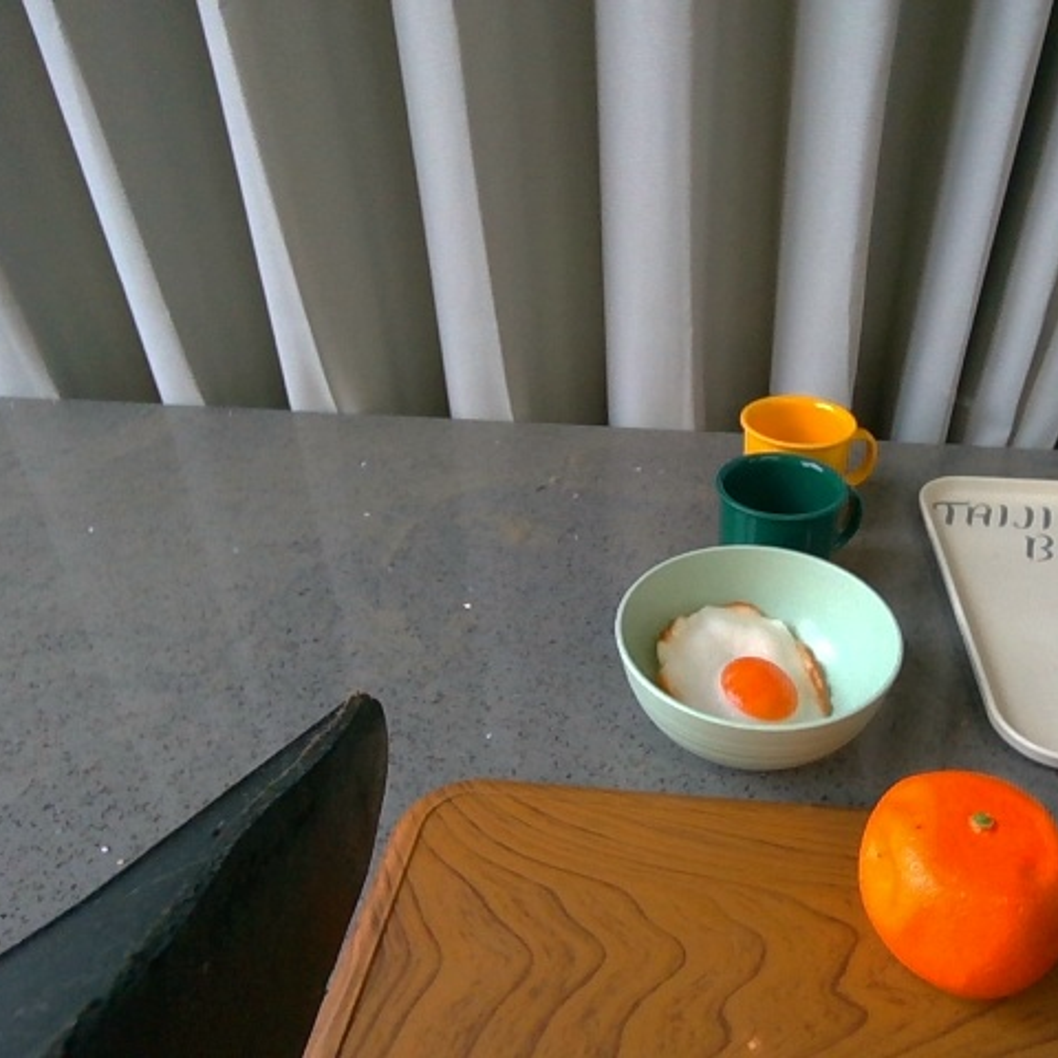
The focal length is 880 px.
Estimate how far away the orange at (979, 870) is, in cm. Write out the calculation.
Physical span ~ 7.0 cm
Opposite edges: (894, 956), (1042, 807)
Span in the image = sqrt((1042 - 894)**2 + (956 - 807)**2) = 210 px
Depth = focal length * physical span / span in the image = 880 * 7.0 / 210 = 29.3 cm
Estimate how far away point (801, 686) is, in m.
0.417
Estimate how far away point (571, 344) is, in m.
0.698
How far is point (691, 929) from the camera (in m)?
0.315
